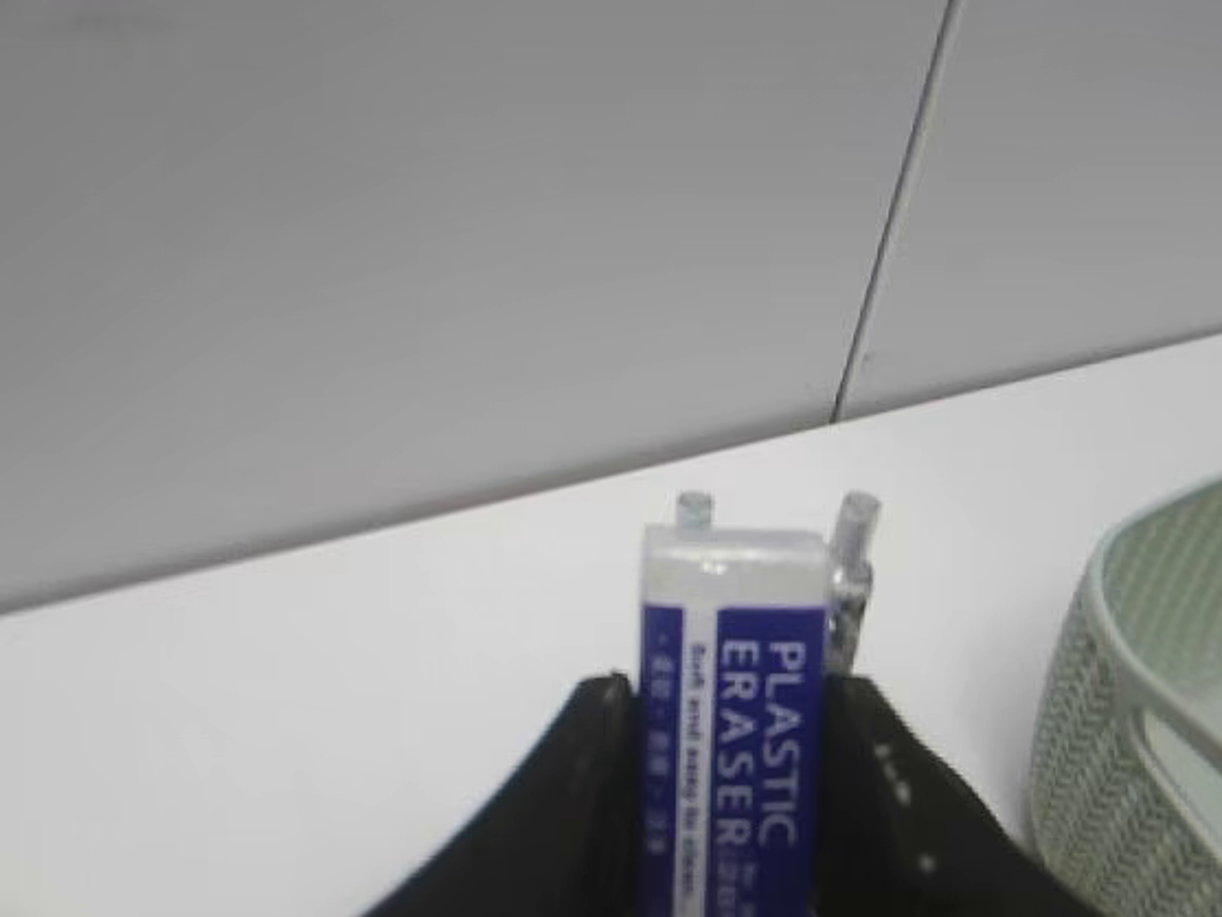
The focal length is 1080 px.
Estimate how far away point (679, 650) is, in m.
0.108
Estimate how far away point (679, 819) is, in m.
0.109
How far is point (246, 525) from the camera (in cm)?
31.0
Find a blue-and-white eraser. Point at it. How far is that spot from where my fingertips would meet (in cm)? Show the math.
Where the fingertips would meet: pixel (725, 779), depth ≈ 12.0 cm
Blue-and-white eraser: pixel (731, 597), depth ≈ 10.8 cm
Forward = object depth − fingertip depth = 10.8 − 12.0 = -1.2 cm
Right of the fingertips ≈ 0.0 cm
Down from the fingertips ≈ -2.2 cm
Distance = √(forward² + right² + down²) = √((-1.2)² + 0.0² + (-2.2)²) = 2.5 cm
